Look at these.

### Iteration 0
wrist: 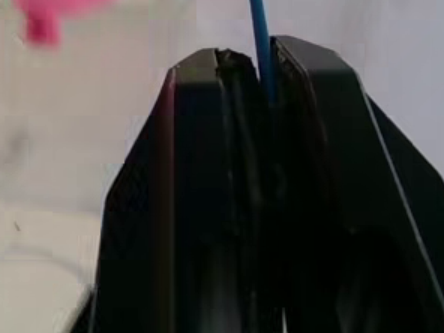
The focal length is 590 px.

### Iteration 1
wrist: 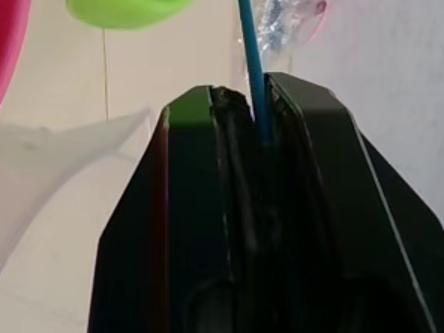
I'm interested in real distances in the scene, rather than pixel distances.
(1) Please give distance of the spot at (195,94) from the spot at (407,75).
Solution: Approximately 26.4 inches.
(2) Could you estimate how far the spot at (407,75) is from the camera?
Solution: Approximately 27.9 inches.
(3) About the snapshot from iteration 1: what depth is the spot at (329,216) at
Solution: Approximately 2.5 inches.
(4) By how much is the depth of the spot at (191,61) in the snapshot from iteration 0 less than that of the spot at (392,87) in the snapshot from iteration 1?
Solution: 25.1 inches.

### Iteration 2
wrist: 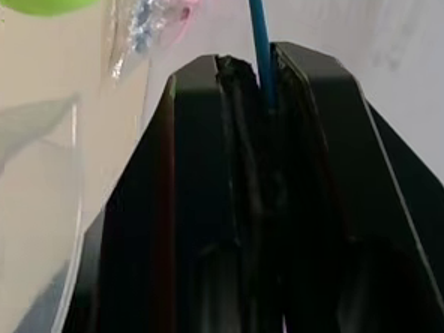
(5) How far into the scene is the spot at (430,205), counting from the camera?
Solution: Approximately 2.6 inches.
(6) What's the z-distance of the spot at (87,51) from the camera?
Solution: Approximately 18.0 inches.

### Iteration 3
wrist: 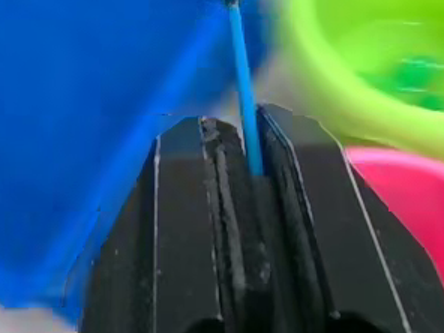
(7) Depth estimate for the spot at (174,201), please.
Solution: Approximately 2.7 inches.
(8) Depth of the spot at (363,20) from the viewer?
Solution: Approximately 10.5 inches.
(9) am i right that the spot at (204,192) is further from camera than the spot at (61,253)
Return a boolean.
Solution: False
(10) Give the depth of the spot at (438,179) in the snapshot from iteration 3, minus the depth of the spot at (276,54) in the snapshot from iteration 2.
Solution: 3.5 inches.
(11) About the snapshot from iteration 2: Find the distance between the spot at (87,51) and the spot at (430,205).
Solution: Approximately 16.6 inches.
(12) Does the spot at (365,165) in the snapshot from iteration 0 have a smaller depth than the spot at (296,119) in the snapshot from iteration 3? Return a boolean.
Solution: True
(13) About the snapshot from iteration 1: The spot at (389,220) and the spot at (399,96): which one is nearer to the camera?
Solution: The spot at (389,220).
